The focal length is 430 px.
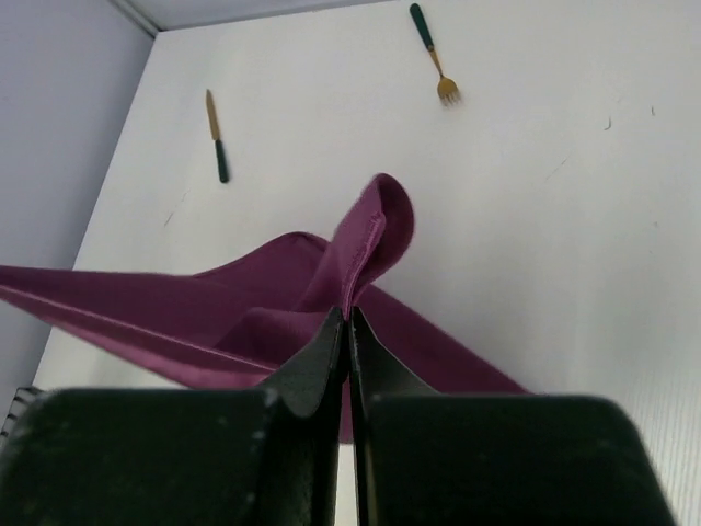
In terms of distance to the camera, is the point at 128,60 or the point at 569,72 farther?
the point at 128,60

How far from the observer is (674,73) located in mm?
424

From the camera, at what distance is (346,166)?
1.825ft

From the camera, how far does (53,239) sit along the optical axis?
759 mm

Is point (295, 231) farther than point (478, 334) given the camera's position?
Yes

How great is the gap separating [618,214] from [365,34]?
40.0 centimetres

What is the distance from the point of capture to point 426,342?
0.457 m

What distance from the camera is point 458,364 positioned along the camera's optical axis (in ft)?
1.445

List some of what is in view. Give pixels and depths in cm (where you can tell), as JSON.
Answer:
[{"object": "napkin", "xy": [368, 243]}, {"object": "knife", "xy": [216, 137], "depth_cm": 65.8}]

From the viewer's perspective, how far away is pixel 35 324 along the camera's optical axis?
75.5 centimetres

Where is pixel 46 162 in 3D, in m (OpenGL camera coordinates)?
(-0.526, 0.172, -0.731)

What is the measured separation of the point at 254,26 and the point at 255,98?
0.134 m

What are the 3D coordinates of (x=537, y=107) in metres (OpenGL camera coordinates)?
(0.205, 0.171, -0.472)

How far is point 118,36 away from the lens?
0.806 metres

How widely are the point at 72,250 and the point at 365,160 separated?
602 millimetres

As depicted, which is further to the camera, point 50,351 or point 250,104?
point 50,351

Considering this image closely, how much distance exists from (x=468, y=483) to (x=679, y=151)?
0.503 meters

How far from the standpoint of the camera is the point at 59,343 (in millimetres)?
710
